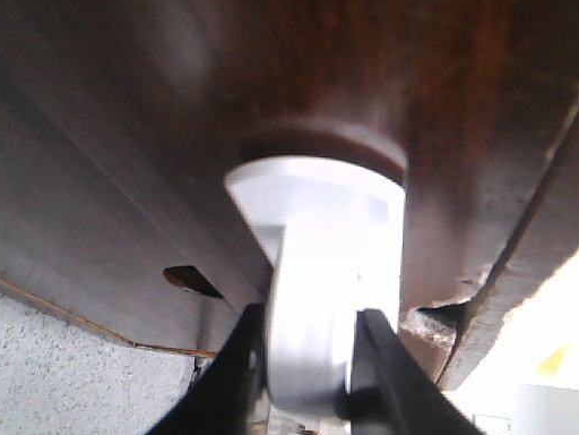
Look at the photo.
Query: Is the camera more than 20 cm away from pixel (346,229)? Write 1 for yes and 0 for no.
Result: 0
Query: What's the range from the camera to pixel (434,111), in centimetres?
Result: 8.2 cm
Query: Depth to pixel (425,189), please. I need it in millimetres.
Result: 105 mm
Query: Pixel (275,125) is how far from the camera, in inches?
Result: 3.6 in
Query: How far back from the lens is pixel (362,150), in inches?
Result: 3.8 in
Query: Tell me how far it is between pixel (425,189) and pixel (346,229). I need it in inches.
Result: 0.7 in
